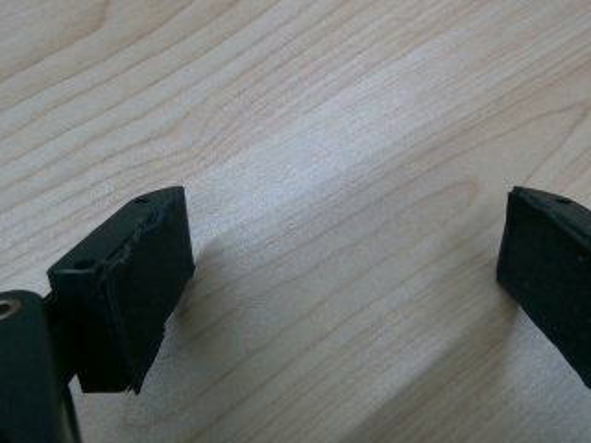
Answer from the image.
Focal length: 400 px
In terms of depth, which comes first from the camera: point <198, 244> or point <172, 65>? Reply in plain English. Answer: Point <198, 244>, it seems.
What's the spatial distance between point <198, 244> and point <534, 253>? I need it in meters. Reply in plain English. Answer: My estimate is 0.078 m.
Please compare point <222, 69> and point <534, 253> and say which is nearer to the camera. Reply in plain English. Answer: Point <534, 253> sits closer.
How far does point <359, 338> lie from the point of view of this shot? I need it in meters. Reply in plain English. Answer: Maybe 0.094 m.
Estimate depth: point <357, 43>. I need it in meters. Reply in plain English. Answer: Around 0.132 m.
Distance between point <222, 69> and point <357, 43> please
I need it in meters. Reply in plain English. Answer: Around 0.045 m.
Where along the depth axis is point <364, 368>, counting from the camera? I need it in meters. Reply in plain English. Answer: It's about 0.092 m away.
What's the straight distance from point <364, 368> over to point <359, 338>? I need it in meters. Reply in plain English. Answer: Straight line: 0.007 m.
